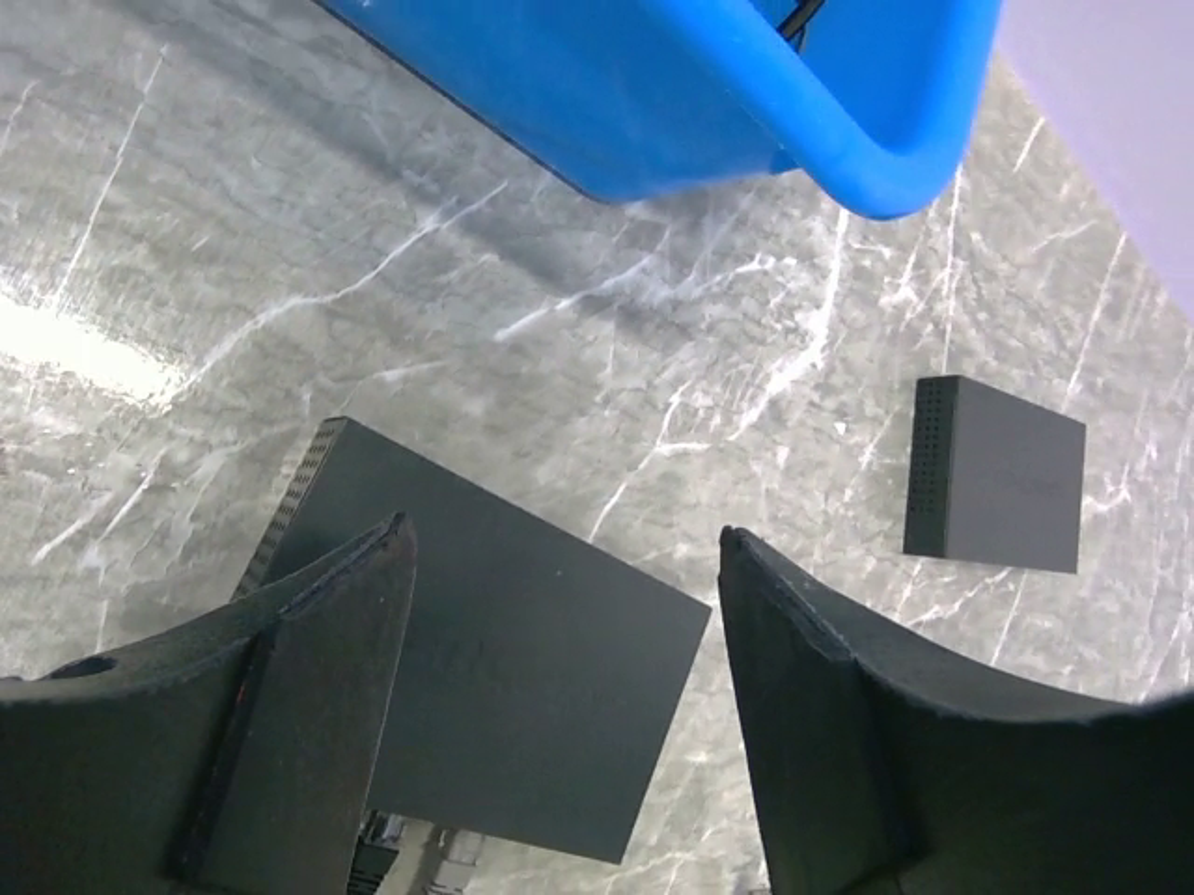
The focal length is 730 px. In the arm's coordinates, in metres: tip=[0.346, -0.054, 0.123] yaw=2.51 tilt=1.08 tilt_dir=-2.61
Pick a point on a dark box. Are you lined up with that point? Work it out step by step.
Dark box: pixel (997, 457)
Spot straight below the gripper: (378, 522)
Error right in the image ~ 0.342 m
Error up in the image ~ 0.035 m
Image right, in the arm's axes = (cos(yaw), sin(yaw)) = (cos(2.51), sin(2.51)) = (-0.807, 0.590)
Image up, in the arm's axes = (-sin(yaw), cos(yaw)) = (-0.590, -0.807)
Move = error right * image right + error up * image up = 0.342 * (-0.807, 0.590) + 0.035 * (-0.590, -0.807) = (-0.297, 0.174) m
New position = tip + move = (0.346, -0.054) + (-0.297, 0.174) = (0.049, 0.120) m
Distance to move = sqrt((-0.297)**2 + 0.174**2) = 0.344 m
Lined up (within 0.02 m)? 0.344 >= 0.02, so no
